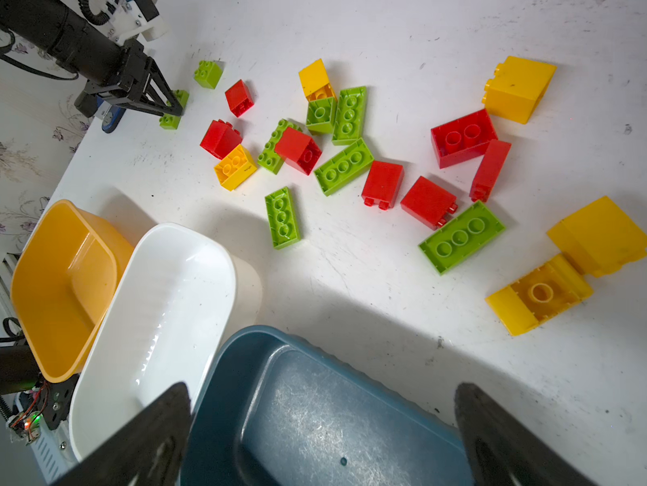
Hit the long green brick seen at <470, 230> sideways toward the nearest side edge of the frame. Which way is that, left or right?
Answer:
Right.
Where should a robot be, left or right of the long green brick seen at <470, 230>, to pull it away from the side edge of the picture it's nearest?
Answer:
Left.
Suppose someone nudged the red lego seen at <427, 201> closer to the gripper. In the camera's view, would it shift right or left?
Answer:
Left.
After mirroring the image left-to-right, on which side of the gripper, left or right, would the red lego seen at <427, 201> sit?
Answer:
Left.
